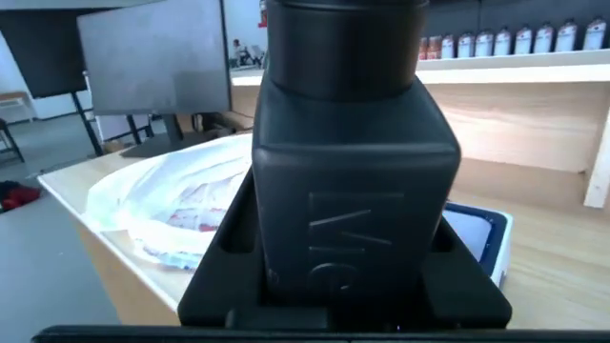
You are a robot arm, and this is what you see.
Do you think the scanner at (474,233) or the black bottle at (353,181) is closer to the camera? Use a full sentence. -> When the scanner at (474,233) and the black bottle at (353,181) are compared by distance to the camera, the closer is the black bottle.
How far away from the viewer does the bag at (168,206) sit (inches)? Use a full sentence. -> The camera is separated from the bag at (168,206) by 21.8 in.
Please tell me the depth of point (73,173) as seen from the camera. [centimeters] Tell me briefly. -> The distance from the camera to point (73,173) is 83.4 cm.
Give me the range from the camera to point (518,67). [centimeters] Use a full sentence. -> Seen from the camera, point (518,67) lies at a depth of 40.0 cm.
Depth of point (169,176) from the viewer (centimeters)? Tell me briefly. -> The z-distance from the camera to point (169,176) is 56.9 cm.
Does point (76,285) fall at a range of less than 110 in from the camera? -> Yes.
